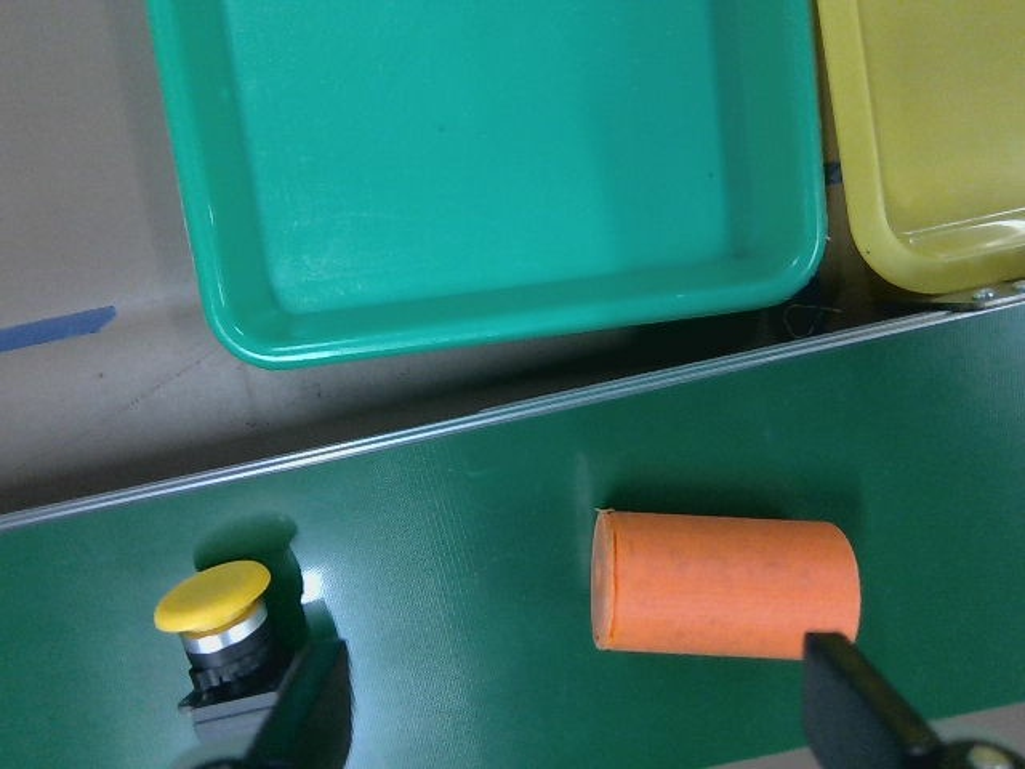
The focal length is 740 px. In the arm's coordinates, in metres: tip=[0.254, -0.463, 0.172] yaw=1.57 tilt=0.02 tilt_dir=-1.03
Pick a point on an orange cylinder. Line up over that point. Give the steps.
Orange cylinder: at (681, 583)
Going straight down, the gripper lands at: (555, 514)
Gap right in the picture ≈ 0.041 m
Gap up in the picture ≈ -0.016 m
Picture right, in the arm's axes = (cos(yaw), sin(yaw)) = (cos(1.57), sin(1.57)) = (0.001, 1.000)
Picture up, in the arm's axes = (-sin(yaw), cos(yaw)) = (-1.000, 0.001)
Move = gap right × picture right + gap up × picture up = 0.041 × (0.001, 1.000) + (-0.016) × (-1.000, 0.001) = (0.016, 0.041) m
New position = tip + move = (0.254, -0.463) + (0.016, 0.041) = (0.270, -0.422) m
Distance to move = √(0.016² + 0.041²) = 0.044 m
Lined up before moving (within 0.02 m)? 0.044 ≥ 0.02, so no
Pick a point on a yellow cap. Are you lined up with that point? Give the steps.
Yellow cap: at (215, 596)
Going straight down, the gripper lands at: (555, 514)
Gap right in the picture ≈ -0.118 m
Gap up in the picture ≈ -0.022 m
Picture right, in the arm's axes = (cos(yaw), sin(yaw)) = (cos(1.57), sin(1.57)) = (0.001, 1.000)
Picture up, in the arm's axes = (-sin(yaw), cos(yaw)) = (-1.000, 0.001)
Move = gap right × picture right + gap up × picture up = -0.118 × (0.001, 1.000) + (-0.022) × (-1.000, 0.001) = (0.022, -0.118) m
New position = tip + move = (0.254, -0.463) + (0.022, -0.118) = (0.276, -0.581) m
Distance to move = √(0.022² + (-0.118)²) = 0.120 m
Lined up (within 0.02 m)? 0.120 ≥ 0.02, so no
